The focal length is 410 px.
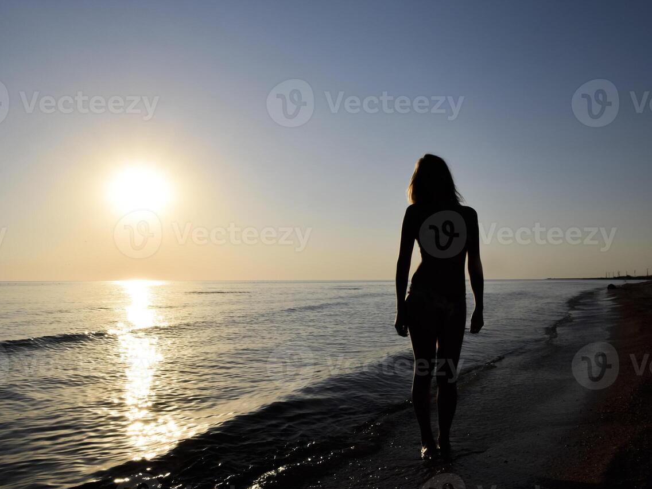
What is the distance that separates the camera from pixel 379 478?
3.49 m

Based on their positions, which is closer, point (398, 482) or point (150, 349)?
point (398, 482)

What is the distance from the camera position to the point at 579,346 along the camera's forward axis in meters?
10.4

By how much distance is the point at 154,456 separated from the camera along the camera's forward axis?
172 inches

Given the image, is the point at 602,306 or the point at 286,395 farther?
the point at 602,306

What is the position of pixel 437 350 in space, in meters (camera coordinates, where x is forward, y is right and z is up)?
(3.68, 1.01, -0.98)

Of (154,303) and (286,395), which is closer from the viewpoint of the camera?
(286,395)

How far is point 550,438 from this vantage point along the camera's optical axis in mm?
4156

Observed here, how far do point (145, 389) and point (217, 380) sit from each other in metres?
1.34

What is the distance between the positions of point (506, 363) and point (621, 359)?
2.22 m

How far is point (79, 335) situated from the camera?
1648 centimetres

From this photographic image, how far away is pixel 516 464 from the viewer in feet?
11.6

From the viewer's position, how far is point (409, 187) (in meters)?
3.89

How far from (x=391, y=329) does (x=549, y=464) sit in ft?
40.8

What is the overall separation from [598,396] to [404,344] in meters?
6.41

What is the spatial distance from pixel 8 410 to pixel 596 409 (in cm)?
859

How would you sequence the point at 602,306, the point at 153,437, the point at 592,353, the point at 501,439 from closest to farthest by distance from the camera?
the point at 501,439 → the point at 153,437 → the point at 592,353 → the point at 602,306

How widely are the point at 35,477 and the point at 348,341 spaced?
980 cm

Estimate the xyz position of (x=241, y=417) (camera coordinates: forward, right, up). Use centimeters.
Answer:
(556, -116, -239)

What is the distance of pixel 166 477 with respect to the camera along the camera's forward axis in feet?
12.7

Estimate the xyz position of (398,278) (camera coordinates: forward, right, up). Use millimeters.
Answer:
(3700, 657, -315)

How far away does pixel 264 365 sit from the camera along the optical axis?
9.62 m

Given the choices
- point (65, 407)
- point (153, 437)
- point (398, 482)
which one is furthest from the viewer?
point (65, 407)
